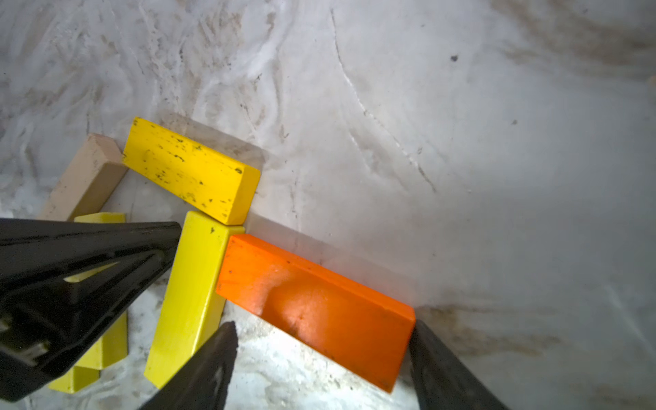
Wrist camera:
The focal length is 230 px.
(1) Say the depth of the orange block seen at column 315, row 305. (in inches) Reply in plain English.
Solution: The depth is 3.8 inches.
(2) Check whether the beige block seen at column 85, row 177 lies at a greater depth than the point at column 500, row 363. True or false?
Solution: true
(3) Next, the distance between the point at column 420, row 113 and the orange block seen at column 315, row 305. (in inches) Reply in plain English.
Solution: Best guess: 3.6 inches.
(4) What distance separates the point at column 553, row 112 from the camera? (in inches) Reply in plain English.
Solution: The point at column 553, row 112 sits about 3.4 inches away.
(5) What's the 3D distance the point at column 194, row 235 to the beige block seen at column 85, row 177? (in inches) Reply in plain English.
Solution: ~4.2 inches
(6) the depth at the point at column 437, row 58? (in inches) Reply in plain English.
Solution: Approximately 4.0 inches.
